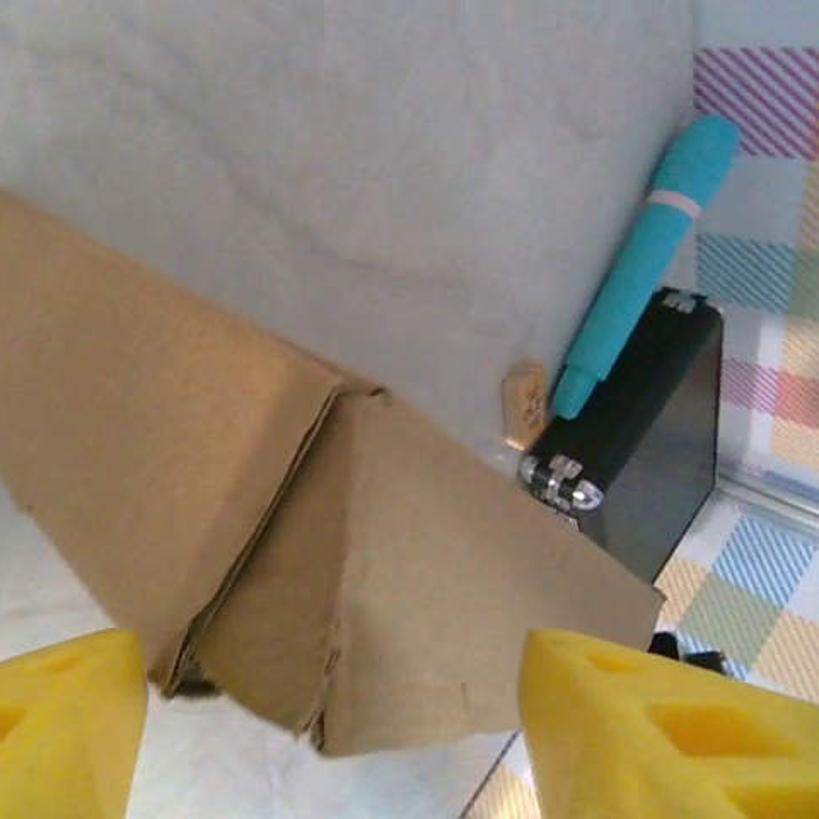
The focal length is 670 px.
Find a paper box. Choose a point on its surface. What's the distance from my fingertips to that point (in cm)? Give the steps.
Where the fingertips would meet: at (333, 665), depth ~ 9.3 cm
Paper box: at (309, 555), depth ~ 9.6 cm
Forward = object depth - fingertip depth = 9.6 - 9.3 = 0.3 cm
Right of the fingertips ~ -0.3 cm
Down from the fingertips ~ -1.5 cm
Distance = sqrt(forward**2 + right**2 + down**2) = sqrt(0.3**2 + (-0.3)**2 + (-1.5)**2) = 1.6 cm
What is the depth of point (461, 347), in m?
0.405
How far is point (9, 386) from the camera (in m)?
0.149
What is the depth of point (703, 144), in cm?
47.1
